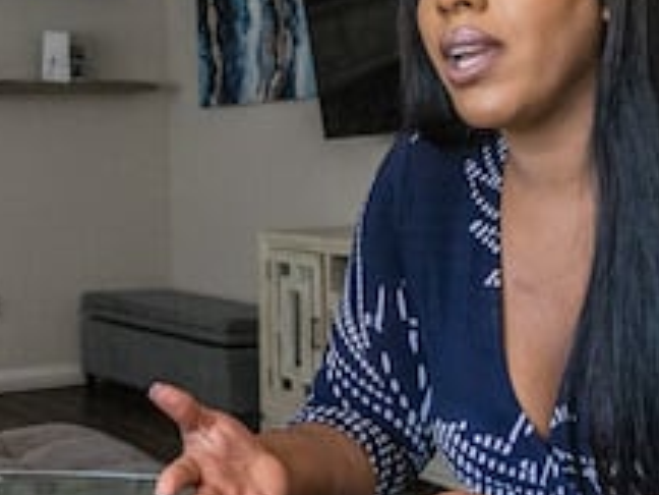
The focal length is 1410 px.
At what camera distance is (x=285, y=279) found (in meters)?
4.89

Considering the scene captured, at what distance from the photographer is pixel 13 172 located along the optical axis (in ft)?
20.4

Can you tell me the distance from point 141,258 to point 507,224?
526cm

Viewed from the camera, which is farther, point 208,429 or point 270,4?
point 270,4

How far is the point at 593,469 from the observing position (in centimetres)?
125

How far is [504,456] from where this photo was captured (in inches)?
51.9

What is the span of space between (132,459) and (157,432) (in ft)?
9.74

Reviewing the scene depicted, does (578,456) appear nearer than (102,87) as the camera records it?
Yes

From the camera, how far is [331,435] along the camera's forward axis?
1.37 metres

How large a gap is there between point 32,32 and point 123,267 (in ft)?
3.81

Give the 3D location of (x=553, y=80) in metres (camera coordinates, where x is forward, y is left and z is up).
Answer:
(1.23, -0.19, 0.14)

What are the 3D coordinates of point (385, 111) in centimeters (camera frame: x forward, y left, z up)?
(480, -19, 46)

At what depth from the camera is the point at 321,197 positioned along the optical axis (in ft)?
17.7

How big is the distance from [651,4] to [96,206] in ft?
17.6

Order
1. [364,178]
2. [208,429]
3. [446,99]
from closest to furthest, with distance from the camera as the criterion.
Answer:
[208,429]
[446,99]
[364,178]

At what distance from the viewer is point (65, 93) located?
6.30 m

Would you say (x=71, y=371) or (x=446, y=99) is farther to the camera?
(x=71, y=371)

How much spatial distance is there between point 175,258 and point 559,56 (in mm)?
5440

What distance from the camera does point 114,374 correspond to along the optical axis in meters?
6.04

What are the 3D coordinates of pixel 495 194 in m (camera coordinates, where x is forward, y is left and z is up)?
(1.42, -0.17, 0.05)

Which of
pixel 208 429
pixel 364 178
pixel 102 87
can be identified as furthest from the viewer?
pixel 102 87

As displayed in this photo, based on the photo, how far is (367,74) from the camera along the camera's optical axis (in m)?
4.87

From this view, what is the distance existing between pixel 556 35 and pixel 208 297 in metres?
4.99
